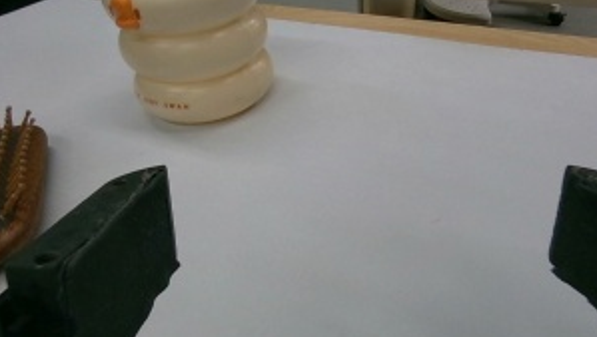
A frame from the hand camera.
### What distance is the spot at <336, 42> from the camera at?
40.3cm

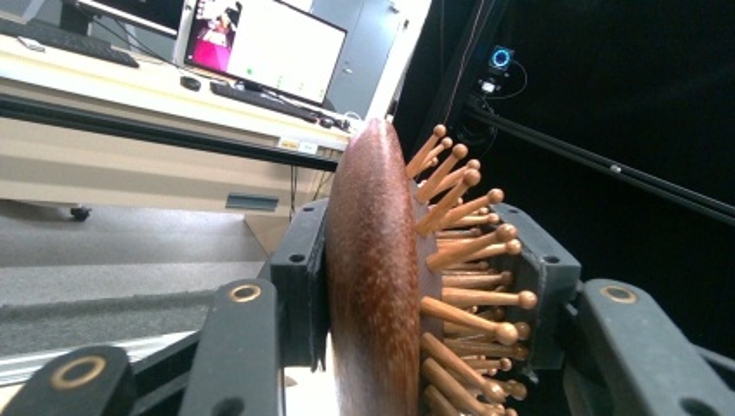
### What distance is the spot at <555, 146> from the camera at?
116.4cm

